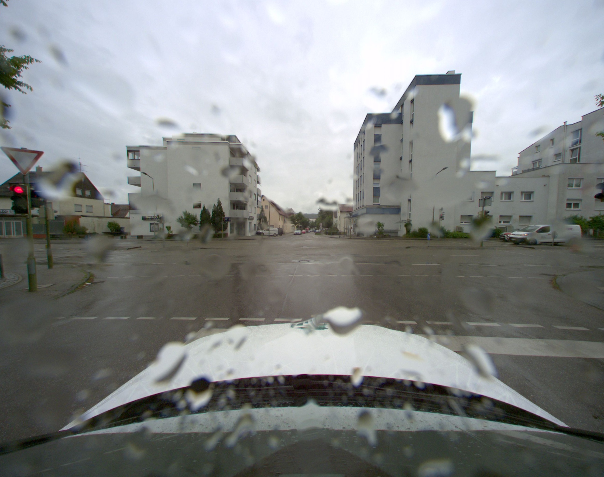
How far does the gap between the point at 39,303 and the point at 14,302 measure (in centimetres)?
68

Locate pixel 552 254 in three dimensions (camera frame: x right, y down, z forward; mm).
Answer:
(16414, 1149, 15061)

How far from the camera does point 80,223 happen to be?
34.9 meters

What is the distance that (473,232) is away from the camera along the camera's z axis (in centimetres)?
2863

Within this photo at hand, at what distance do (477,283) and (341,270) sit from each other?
4.92 m

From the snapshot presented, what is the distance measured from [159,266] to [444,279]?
45.4 ft

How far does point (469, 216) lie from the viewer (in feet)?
105

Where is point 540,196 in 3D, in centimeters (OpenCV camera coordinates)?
(3209, -547, 3096)

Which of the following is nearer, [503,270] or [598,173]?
[503,270]

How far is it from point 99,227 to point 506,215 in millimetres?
63364

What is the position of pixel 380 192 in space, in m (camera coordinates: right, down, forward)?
(12.14, -7.20, 36.75)

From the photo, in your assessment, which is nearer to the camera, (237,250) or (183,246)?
(237,250)

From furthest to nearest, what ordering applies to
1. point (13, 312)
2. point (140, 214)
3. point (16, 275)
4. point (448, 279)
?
point (140, 214) > point (16, 275) > point (448, 279) > point (13, 312)

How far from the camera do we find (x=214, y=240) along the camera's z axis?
1183 inches

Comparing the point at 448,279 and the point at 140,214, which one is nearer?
the point at 448,279

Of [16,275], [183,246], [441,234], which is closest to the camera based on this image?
[16,275]

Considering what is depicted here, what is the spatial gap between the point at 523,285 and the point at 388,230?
30417 mm

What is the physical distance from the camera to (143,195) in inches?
1479

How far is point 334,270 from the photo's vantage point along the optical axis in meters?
10.0

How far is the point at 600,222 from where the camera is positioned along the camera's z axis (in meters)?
27.7

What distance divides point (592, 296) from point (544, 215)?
36157 millimetres

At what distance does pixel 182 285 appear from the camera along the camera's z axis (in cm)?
750

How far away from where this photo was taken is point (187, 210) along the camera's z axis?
35.3m
